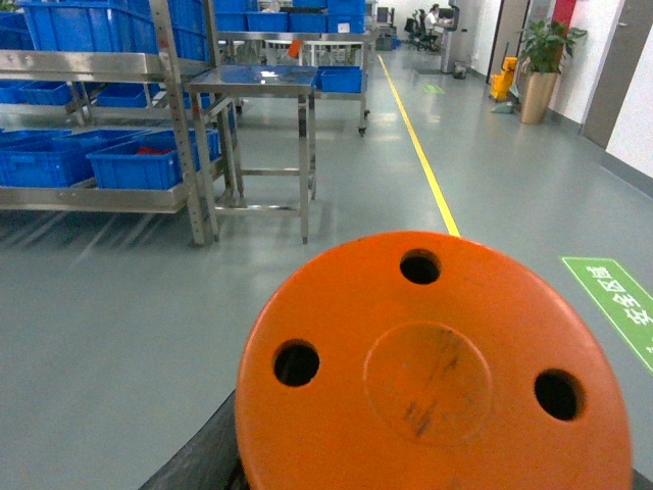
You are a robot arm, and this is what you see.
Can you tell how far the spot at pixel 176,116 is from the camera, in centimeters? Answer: 174.1 centimeters from the camera.
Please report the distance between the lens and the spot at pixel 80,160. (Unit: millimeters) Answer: Close to 1921 millimeters.
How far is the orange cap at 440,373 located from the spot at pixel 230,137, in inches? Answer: Roughly 100.3 inches.
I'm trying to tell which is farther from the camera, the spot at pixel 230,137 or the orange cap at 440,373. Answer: The farther one is the spot at pixel 230,137.
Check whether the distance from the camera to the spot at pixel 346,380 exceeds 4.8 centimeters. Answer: Yes
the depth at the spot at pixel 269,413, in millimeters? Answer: 70 millimeters, roughly.
